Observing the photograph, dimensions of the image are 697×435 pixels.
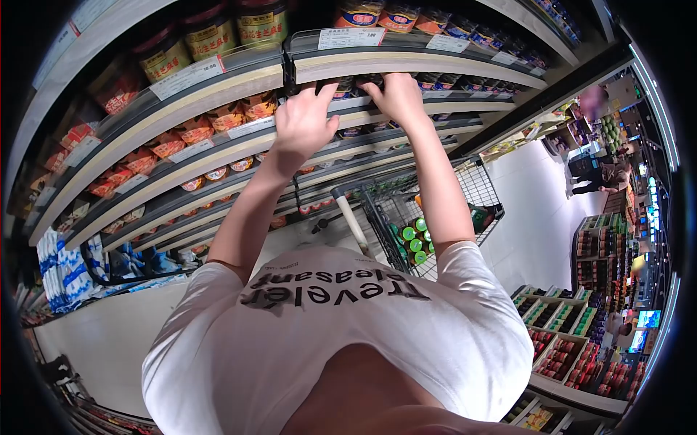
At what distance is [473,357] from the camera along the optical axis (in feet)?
0.568

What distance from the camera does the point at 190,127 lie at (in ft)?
0.923

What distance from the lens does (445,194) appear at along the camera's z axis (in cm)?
35.2

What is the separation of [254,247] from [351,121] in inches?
12.05

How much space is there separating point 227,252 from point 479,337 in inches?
14.47

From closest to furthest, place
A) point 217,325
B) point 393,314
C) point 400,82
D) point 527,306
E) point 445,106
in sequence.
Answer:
point 217,325 < point 393,314 < point 400,82 < point 445,106 < point 527,306

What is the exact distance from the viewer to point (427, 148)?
338mm

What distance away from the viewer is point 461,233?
35.9 centimetres

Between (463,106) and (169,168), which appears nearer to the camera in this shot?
(169,168)

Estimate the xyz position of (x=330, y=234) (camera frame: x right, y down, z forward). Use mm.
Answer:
(-89, 87, 1440)

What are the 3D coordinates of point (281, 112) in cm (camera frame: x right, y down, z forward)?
(-9.8, -17.0, 31.1)

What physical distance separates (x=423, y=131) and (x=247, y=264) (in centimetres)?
37.6

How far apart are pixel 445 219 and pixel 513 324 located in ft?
0.715

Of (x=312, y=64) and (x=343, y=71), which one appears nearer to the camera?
(x=312, y=64)

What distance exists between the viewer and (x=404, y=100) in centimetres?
31.6

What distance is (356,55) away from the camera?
23.7 cm

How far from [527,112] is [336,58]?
79.5cm

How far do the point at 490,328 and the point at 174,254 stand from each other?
1.331m

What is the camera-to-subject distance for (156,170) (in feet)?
1.052

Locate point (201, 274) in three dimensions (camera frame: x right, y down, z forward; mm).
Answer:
(-219, 81, 284)

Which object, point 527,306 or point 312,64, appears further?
point 527,306

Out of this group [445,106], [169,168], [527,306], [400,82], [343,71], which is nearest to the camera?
[343,71]

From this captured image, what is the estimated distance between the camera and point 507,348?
164 millimetres
